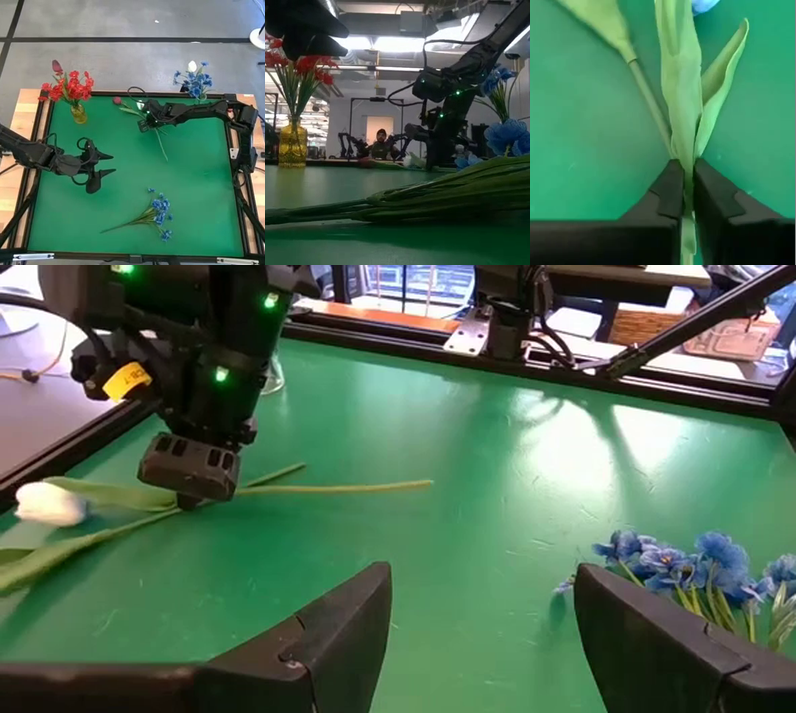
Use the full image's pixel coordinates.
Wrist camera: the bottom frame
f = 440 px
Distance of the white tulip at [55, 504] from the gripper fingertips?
The white tulip at [55, 504] is 38.0 centimetres away.
